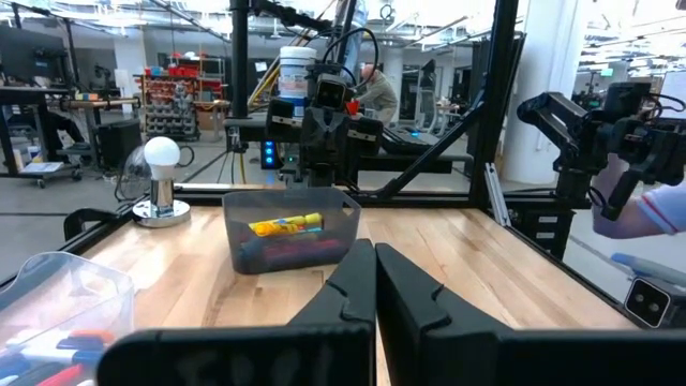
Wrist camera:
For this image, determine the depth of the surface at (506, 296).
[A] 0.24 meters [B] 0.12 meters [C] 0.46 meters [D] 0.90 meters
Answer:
[C] 0.46 meters
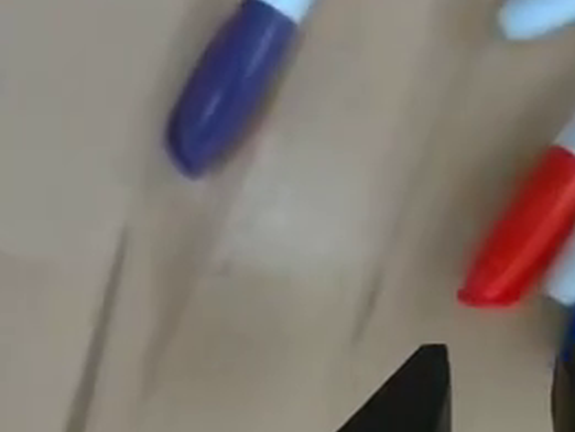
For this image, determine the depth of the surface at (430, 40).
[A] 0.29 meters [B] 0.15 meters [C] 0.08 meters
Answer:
[B] 0.15 meters
